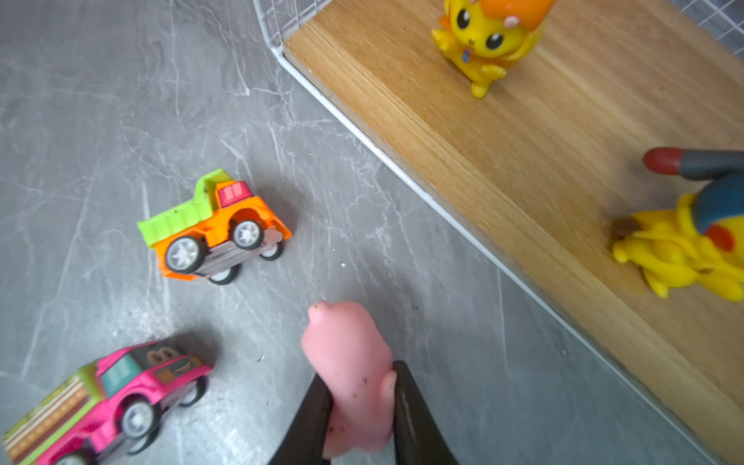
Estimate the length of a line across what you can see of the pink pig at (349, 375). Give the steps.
Real size ≈ 2.4 cm
Edge pixels: (323, 381), (392, 367)
Apparent size = √((392 - 323)² + (381 - 367)²) = 70 px
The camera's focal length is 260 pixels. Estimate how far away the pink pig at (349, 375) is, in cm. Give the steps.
Depth = focal length · real size / apparent size = 260 · 2.4 / 70 = 8.9 cm
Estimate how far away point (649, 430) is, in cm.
12.3
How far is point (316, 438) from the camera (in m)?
0.063
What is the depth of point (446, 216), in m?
0.132
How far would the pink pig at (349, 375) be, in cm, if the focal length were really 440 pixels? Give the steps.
Depth = focal length · real size / apparent size = 440 · 2.4 / 70 = 15.1 cm
